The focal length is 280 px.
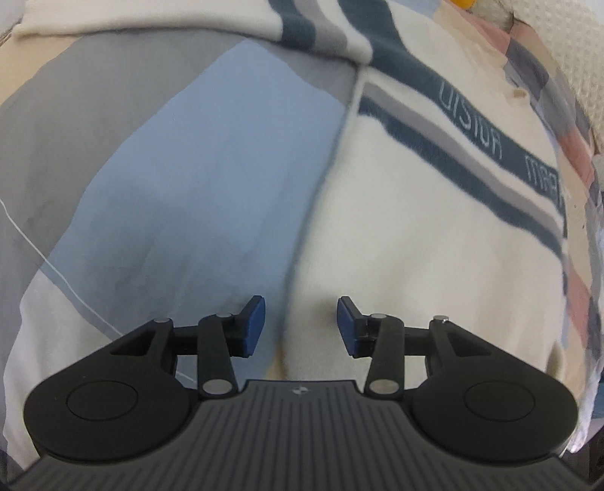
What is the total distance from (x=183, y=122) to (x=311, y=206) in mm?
113

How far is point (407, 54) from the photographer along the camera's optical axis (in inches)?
11.34

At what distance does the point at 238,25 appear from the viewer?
22.3cm

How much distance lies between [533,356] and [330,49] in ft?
1.379

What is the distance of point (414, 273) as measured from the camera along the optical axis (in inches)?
8.18

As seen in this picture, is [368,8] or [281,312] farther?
[368,8]

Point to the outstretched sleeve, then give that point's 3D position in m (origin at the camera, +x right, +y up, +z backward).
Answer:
[159,19], at (-0.144, 0.219, -0.192)

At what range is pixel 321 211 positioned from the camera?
7.63 inches

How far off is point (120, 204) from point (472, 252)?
298 mm

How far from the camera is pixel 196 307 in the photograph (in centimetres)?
15.4

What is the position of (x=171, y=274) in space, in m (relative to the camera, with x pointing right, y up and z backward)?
(-0.077, -0.022, -0.154)

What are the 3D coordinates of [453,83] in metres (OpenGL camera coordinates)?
(0.219, 0.224, -0.325)

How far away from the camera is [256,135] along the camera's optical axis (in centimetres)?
20.1

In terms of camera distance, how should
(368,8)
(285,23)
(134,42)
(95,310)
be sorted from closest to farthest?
(95,310), (134,42), (285,23), (368,8)

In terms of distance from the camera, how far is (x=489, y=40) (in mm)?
524

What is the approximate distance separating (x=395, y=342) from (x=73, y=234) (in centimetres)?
18.2

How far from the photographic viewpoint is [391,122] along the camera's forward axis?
0.815 feet

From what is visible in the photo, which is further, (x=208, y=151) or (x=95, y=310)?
(x=208, y=151)
